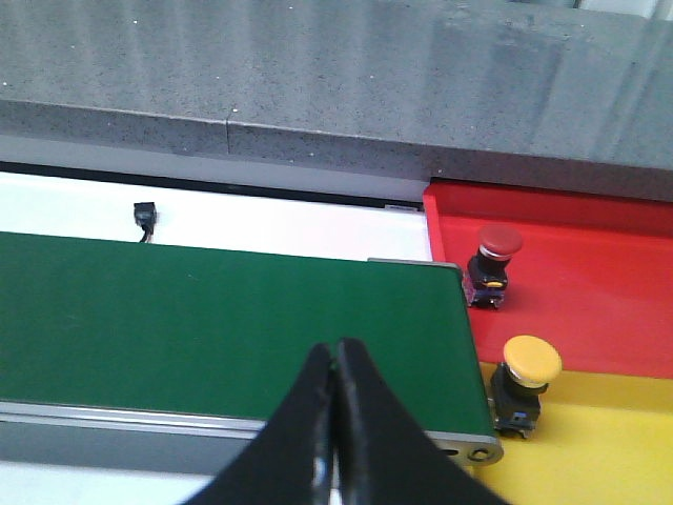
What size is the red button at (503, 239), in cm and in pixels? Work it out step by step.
Physical size: about 3.6 cm
Edges: (480, 239), (522, 239)
Size in pixels = 522 - 480 = 42 px
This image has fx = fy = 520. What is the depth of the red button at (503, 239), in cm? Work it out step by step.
Depth = focal length * physical size / size in pixels = 520 * 3.6 / 42 = 44.6 cm
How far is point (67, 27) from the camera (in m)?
0.703
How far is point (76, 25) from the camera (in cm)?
70.9
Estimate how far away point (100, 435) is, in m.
0.317
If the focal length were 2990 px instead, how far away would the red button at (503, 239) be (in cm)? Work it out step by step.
Depth = focal length * physical size / size in pixels = 2990 * 3.6 / 42 = 256.3 cm
